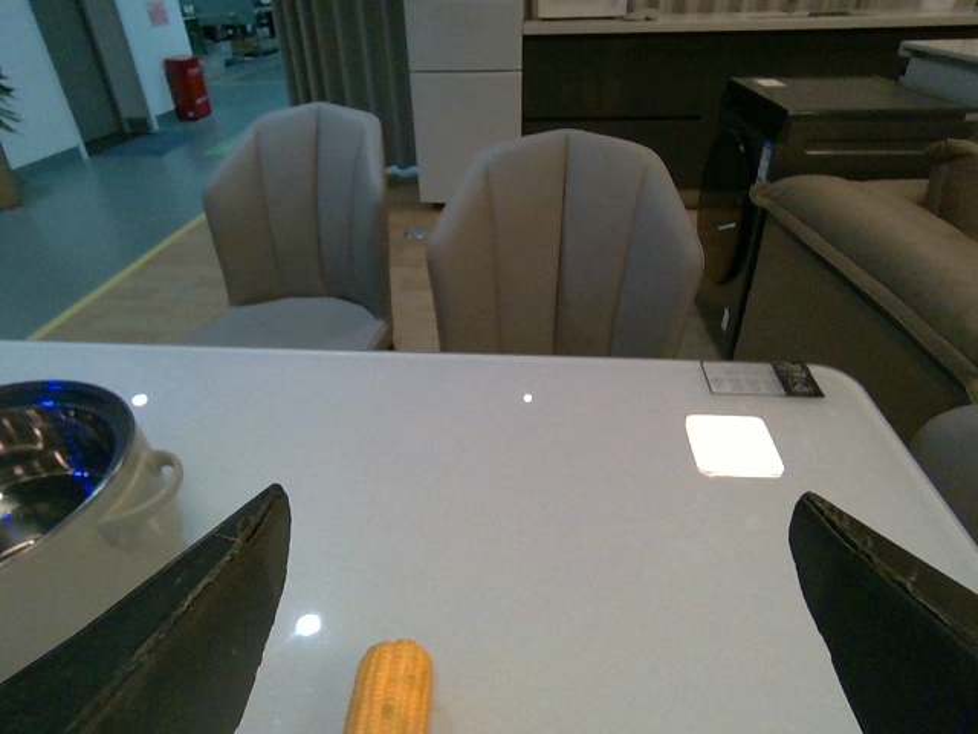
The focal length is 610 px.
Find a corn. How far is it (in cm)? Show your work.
Pixel: (391, 688)
Edges: (355, 686), (433, 686)
Apparent span = 433 - 355 = 78 px
Real span: about 5.0 cm
Distance from the camera = focal length * real span / apparent span = 610 * 5.0 / 78 = 39.1 cm
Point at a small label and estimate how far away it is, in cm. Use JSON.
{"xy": [763, 379], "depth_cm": 77.6}
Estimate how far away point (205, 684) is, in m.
0.076
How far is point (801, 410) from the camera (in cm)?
72.8
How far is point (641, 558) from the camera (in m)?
0.539
